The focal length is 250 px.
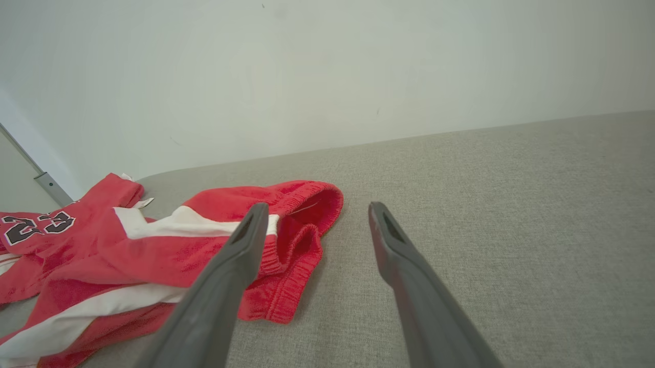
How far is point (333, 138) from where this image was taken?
22.17 inches

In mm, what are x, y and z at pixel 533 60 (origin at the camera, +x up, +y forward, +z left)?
(205, 396, -340)

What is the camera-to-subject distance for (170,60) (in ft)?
1.81

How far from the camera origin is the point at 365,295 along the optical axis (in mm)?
172

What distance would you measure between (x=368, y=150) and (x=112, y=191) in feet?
1.45

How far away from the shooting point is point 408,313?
0.07 meters

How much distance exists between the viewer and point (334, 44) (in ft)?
1.50

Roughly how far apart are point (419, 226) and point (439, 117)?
0.35 m

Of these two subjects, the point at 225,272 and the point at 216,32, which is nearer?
the point at 225,272

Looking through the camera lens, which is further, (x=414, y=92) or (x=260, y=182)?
(x=414, y=92)

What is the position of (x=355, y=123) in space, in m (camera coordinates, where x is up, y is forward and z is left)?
(0.129, 0.533, -0.062)

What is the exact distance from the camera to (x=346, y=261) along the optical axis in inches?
7.78

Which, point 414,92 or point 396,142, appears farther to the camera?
point 414,92

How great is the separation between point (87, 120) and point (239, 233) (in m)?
0.95

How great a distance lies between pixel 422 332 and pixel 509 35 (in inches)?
19.89

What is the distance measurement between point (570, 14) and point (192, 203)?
0.57 metres

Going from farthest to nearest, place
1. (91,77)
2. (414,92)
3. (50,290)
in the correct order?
(91,77), (414,92), (50,290)

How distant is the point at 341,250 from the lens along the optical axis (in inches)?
8.19

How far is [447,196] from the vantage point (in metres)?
0.23

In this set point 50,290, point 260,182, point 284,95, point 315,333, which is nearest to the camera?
point 315,333

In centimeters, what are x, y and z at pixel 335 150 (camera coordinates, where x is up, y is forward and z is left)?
(5.3, 39.7, -1.4)

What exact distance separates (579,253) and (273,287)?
20.1 centimetres

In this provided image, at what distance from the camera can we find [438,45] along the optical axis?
41.9cm
